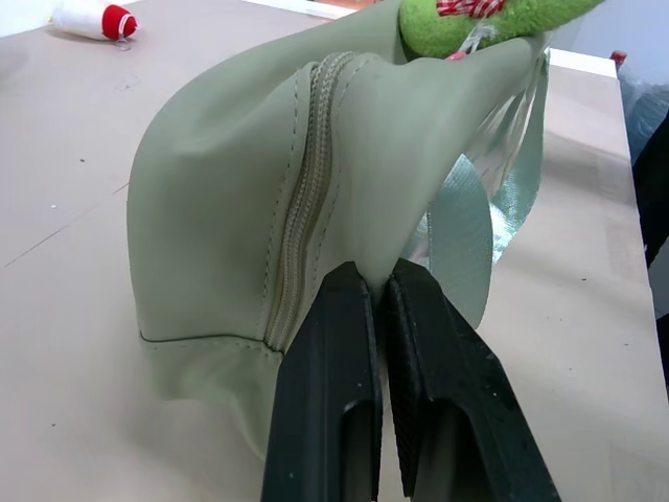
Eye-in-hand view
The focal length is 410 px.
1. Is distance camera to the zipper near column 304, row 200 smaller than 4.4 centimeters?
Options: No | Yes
No
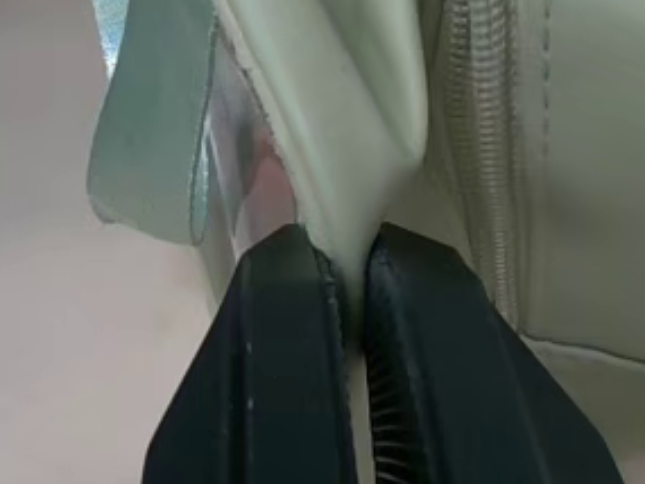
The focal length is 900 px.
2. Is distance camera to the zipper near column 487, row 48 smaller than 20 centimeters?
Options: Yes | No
Yes
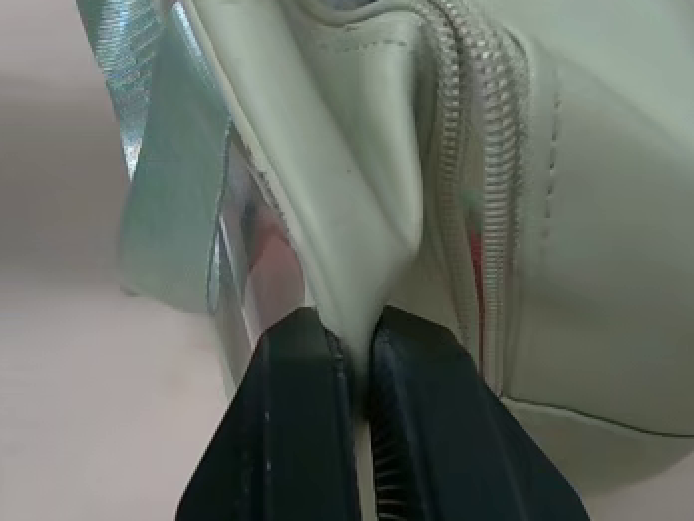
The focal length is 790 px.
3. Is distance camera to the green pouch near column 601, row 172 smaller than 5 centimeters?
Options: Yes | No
No
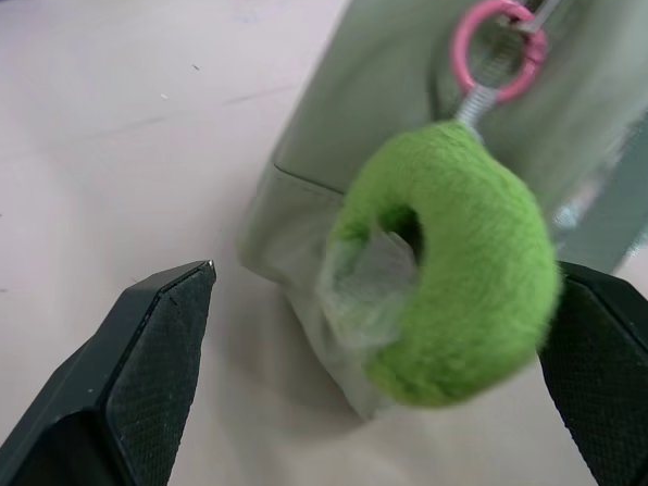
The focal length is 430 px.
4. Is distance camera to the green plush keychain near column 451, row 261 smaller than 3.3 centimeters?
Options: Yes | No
No
